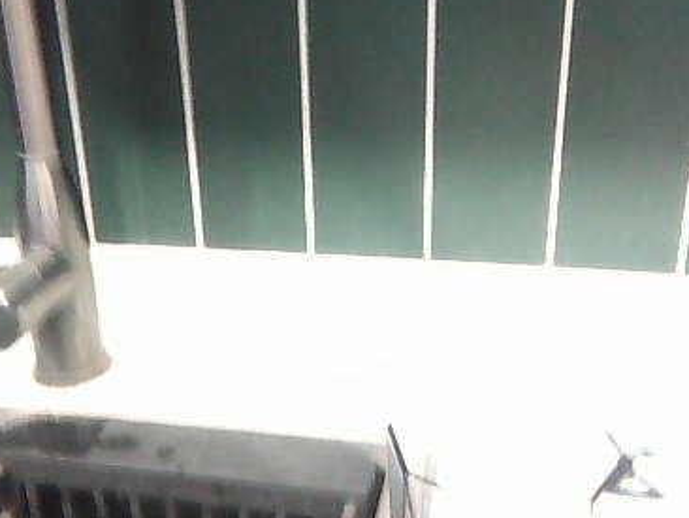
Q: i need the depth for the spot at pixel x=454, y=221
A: That's 53.4 cm.
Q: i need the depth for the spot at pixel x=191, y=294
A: That's 57.6 cm.
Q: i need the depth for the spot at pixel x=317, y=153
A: That's 53.5 cm.
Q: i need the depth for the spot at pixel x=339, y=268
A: That's 55.6 cm.
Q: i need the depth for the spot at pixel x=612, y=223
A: That's 51.4 cm.
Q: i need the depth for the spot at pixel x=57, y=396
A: That's 51.1 cm.
